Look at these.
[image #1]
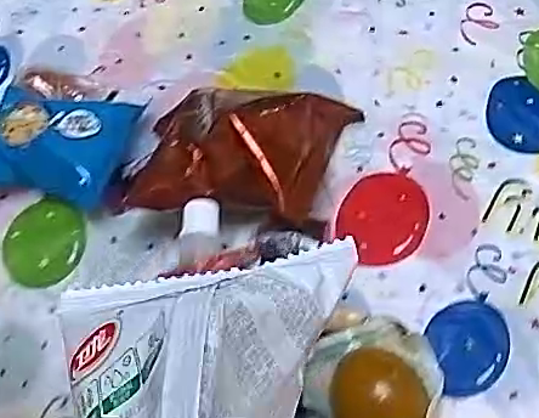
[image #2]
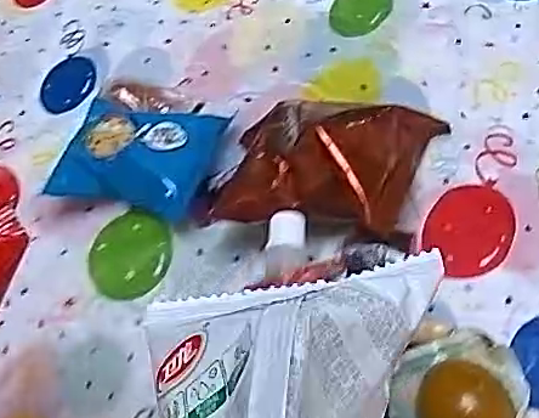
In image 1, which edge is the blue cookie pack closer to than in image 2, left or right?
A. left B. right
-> A
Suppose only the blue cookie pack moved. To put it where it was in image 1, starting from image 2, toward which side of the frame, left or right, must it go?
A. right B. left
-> B
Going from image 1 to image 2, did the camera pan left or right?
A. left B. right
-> A
